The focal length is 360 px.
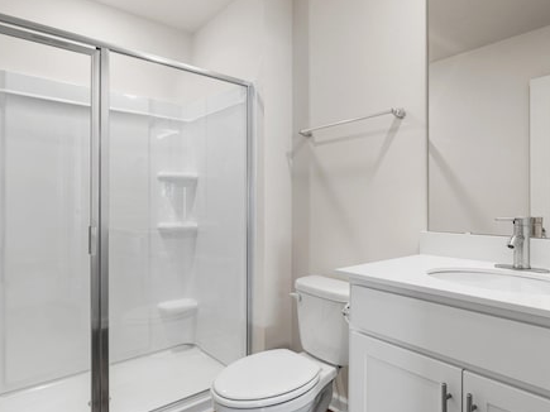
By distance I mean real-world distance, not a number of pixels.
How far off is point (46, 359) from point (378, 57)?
2.36 meters

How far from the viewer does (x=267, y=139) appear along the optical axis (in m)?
2.10

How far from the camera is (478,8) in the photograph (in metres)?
1.40

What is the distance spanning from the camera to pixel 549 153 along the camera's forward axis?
1.21m

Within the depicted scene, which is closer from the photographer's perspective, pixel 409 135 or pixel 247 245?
pixel 409 135

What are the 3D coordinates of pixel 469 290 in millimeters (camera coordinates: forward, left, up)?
(923, -506, -217)

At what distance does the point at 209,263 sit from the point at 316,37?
152cm

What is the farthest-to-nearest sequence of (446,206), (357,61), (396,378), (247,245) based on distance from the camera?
(247,245) → (357,61) → (446,206) → (396,378)

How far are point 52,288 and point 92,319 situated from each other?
0.47 meters

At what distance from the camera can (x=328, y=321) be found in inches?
63.2

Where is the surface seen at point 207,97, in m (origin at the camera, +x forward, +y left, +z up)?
(2.30, 0.42, 0.68)

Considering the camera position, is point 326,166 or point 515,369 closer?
point 515,369

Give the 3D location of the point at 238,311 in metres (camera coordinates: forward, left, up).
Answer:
(2.21, 0.22, -0.64)

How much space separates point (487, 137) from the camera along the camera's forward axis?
137 cm

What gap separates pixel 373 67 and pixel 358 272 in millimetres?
1088

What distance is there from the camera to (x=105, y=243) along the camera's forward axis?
175 centimetres

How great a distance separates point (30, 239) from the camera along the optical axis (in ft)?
6.58

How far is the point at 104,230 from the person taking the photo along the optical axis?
1751mm

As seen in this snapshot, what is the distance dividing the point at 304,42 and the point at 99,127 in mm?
1222

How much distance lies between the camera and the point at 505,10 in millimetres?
1338

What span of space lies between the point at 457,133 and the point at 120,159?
5.58ft

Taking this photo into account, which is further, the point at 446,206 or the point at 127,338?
the point at 127,338

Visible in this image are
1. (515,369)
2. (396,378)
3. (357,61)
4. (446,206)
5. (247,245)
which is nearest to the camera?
(515,369)
